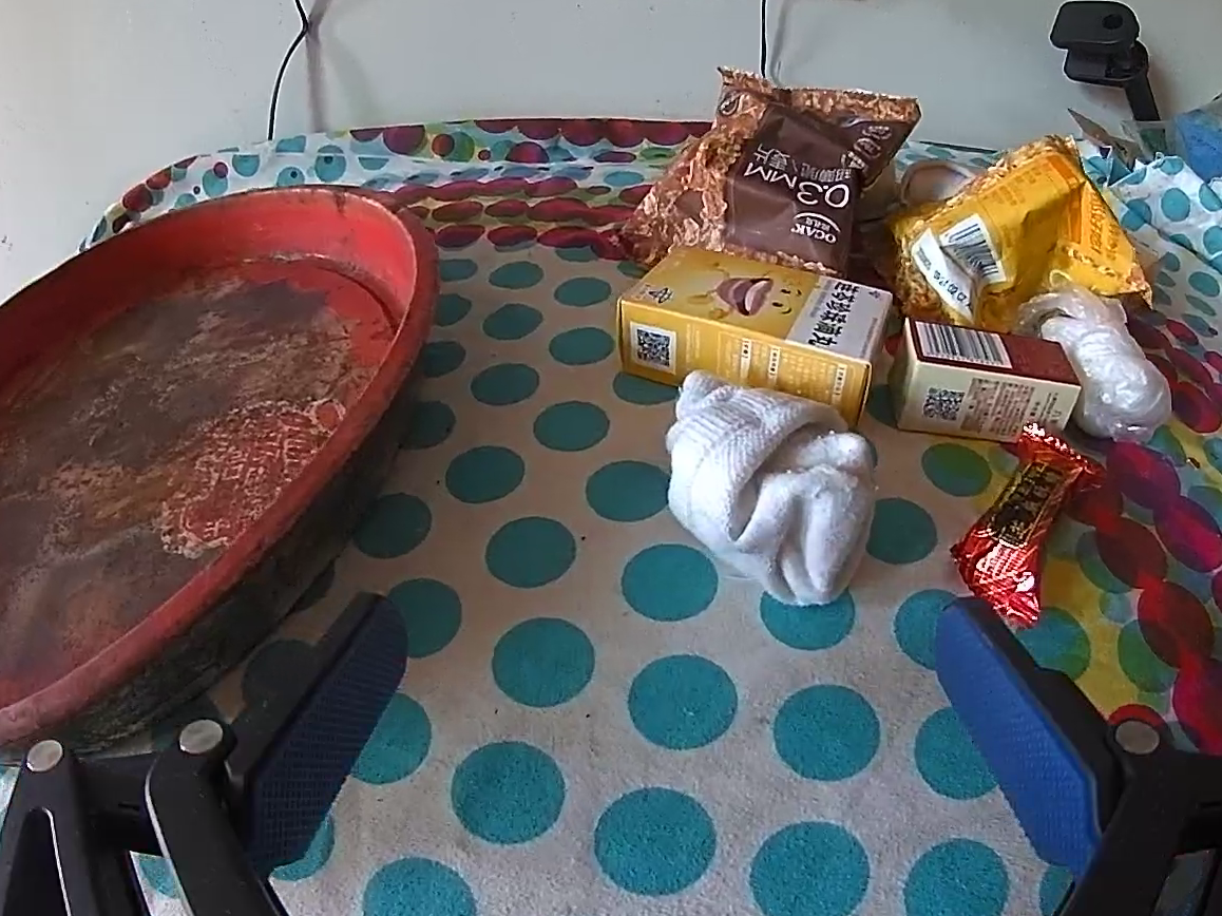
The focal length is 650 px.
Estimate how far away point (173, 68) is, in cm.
38.3
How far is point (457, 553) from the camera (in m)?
0.17
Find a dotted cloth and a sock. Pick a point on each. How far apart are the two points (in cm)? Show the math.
Dotted cloth: pixel (575, 691), depth ≈ 14.0 cm
Sock: pixel (770, 512), depth ≈ 14.7 cm
Gap in the image plane ≈ 6.2 cm
Depth gap = 14.7 - 14.0 = 0.7 cm
Straight-line distance = √(gap in the image plane² + depth gap²) = √(6.2² + 0.7²) = 6.2 cm
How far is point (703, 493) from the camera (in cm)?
15.4
